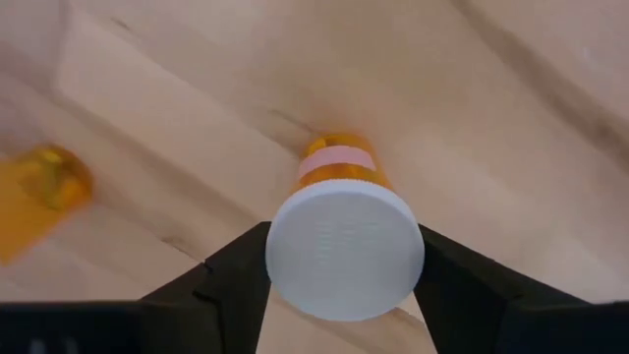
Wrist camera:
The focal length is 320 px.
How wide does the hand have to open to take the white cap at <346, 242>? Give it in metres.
Around 0.043 m across.
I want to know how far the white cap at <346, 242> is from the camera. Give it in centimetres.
Maybe 8.6 cm.
